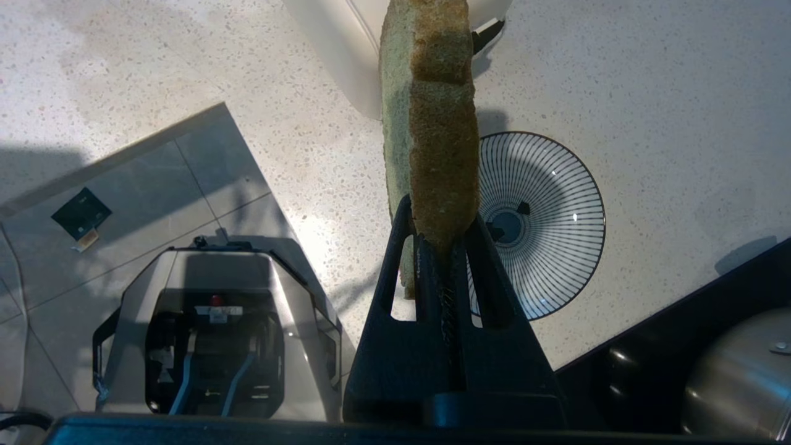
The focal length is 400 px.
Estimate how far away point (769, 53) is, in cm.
42.3
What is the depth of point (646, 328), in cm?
42.4
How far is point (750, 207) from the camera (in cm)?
42.8
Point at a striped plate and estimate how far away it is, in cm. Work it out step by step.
Pixel: (542, 207)
Edges: (508, 132), (579, 292)
Span in the image = sqrt((579 - 508)^2 + (292 - 132)^2) = 175 px
Actual span: about 16.6 cm
Distance from the camera = focal length * actual span / span in the image = 400 * 16.6 / 175 = 37.9 cm
